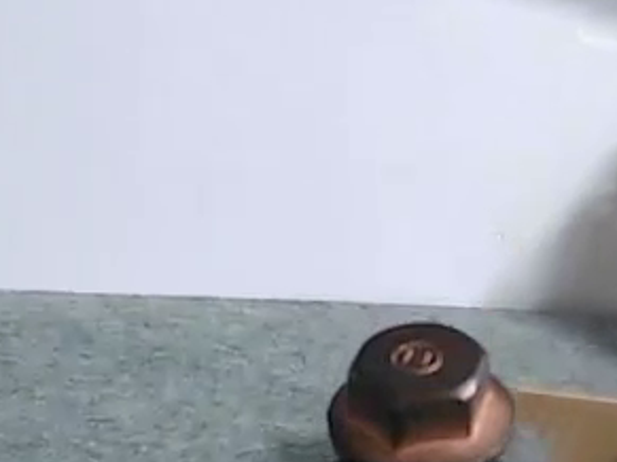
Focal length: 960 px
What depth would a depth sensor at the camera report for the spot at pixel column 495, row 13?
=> Approximately 540 millimetres.
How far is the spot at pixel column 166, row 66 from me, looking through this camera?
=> Approximately 473 millimetres.
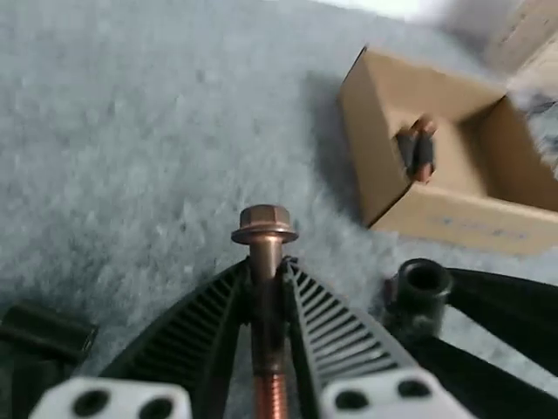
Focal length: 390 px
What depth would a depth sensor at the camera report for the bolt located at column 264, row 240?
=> Approximately 115 millimetres.
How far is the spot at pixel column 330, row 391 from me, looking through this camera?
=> Approximately 70 millimetres.
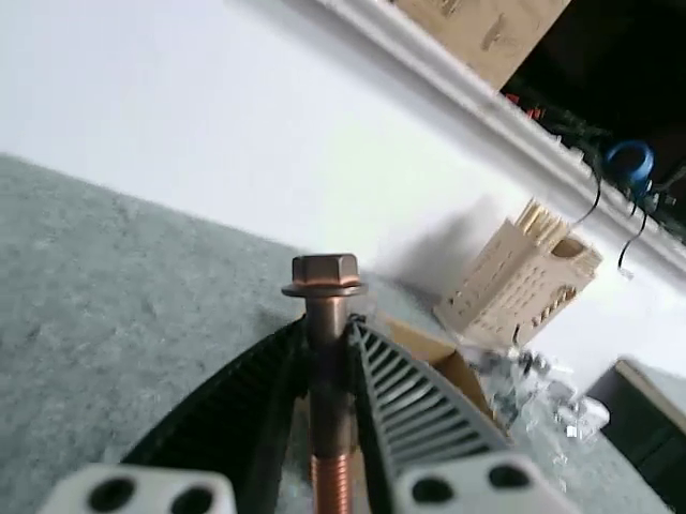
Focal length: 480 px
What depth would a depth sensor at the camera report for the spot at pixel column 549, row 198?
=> Approximately 710 millimetres.
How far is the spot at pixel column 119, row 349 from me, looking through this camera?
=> Approximately 288 millimetres.
